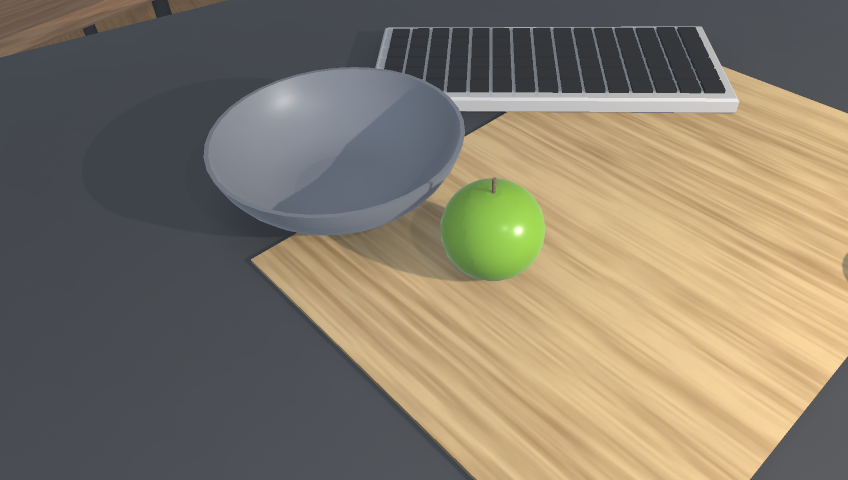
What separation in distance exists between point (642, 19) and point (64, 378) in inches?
23.66

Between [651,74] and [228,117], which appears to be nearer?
[228,117]

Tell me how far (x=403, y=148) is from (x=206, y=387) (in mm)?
230

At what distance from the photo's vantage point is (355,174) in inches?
19.50

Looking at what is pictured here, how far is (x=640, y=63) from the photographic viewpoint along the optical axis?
0.571 meters

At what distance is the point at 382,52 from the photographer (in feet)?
2.001

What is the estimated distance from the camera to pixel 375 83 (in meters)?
0.519

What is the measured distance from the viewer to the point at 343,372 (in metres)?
0.375

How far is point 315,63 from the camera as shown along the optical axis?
0.635 m

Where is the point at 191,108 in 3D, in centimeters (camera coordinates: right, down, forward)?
(-20.5, -11.6, 58.5)

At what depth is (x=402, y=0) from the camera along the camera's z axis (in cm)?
73.0

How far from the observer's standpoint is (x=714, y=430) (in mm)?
336

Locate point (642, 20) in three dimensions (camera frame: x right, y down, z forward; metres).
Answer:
(0.221, -0.222, 0.672)

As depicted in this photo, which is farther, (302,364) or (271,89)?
(271,89)

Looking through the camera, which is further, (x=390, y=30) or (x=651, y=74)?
(x=390, y=30)

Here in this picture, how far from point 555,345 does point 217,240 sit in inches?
9.44

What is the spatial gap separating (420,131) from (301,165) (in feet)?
0.309

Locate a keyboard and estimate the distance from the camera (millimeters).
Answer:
(565, 68), 570 millimeters
